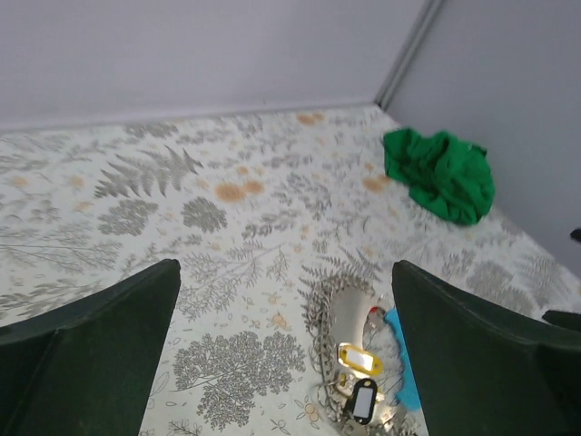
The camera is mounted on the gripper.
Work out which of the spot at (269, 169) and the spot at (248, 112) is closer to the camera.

The spot at (269, 169), it seems.

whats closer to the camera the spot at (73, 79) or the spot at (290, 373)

the spot at (290, 373)

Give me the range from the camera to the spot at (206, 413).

Roughly 30.4 cm from the viewpoint.

